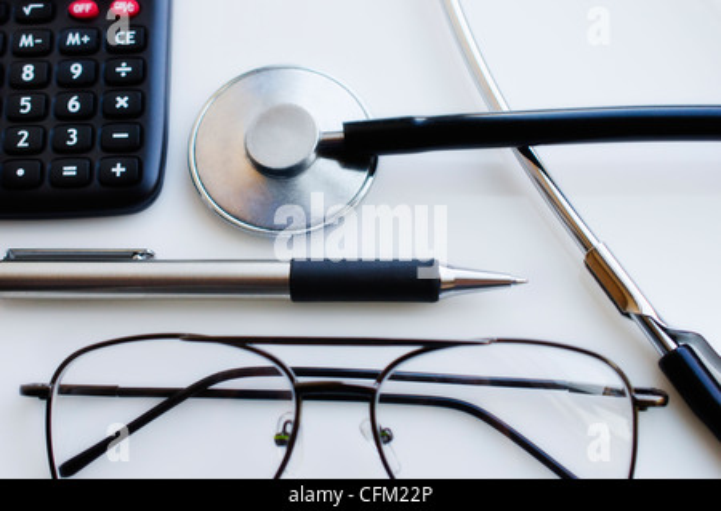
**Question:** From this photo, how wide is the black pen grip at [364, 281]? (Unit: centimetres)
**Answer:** Approximately 0.9 centimetres

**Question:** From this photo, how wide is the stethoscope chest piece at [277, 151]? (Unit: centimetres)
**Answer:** Approximately 4.3 centimetres

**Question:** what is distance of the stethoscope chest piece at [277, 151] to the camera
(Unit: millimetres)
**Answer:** Approximately 185 millimetres

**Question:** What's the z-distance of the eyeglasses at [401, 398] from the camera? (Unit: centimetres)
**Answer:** Approximately 17.7 centimetres

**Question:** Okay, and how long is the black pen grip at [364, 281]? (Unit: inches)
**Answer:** Approximately 1.3 inches

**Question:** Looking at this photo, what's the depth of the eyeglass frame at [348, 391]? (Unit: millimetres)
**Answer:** Approximately 176 millimetres

